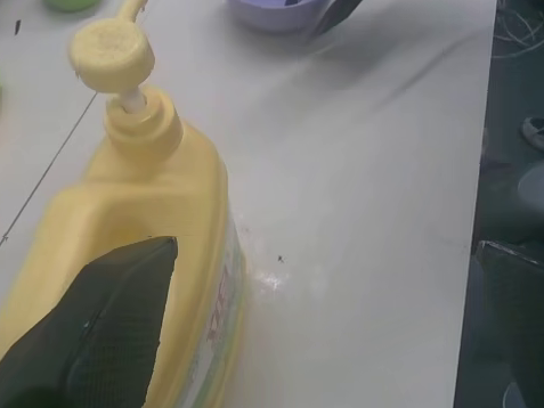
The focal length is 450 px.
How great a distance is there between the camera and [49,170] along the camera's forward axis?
0.393 m

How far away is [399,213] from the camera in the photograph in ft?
1.217

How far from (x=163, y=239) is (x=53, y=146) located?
355 mm

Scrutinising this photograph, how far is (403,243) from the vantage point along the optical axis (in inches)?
14.03

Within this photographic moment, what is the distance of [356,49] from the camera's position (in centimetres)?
46.2

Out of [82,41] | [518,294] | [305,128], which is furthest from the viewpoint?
[305,128]

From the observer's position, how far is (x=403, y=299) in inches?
13.03

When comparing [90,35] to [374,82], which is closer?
[90,35]

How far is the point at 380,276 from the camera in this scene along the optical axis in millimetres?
342

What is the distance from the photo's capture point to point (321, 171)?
0.392 metres

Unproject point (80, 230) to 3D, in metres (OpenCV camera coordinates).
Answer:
(-0.070, 0.010, 0.169)

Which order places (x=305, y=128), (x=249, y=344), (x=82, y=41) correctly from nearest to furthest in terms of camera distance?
(x=82, y=41)
(x=249, y=344)
(x=305, y=128)

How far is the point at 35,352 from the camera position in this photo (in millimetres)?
61

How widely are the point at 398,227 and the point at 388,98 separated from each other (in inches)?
5.48

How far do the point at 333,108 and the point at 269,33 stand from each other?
11.4cm

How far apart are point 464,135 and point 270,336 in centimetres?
25.9

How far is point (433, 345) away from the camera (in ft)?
1.019

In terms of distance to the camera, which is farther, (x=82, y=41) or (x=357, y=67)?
(x=357, y=67)

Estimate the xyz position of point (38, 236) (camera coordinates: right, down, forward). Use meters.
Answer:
(-0.086, 0.012, 0.170)

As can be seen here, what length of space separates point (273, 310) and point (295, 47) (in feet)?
0.896

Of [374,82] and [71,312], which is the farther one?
[374,82]

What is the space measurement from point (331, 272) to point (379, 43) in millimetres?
259

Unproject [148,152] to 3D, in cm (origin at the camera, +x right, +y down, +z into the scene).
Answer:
(-4.9, -2.1, 18.5)
